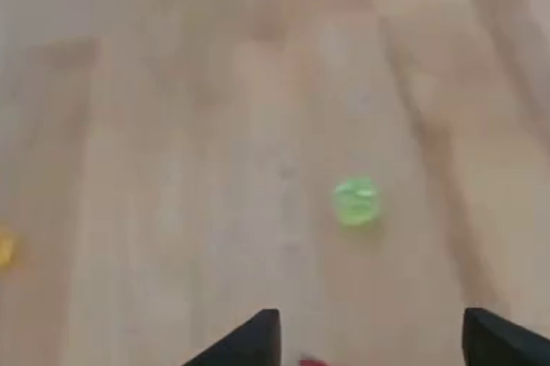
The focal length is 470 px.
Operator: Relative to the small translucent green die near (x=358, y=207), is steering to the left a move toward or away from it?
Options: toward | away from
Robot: away from
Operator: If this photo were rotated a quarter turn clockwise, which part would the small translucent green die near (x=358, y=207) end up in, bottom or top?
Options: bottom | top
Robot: bottom
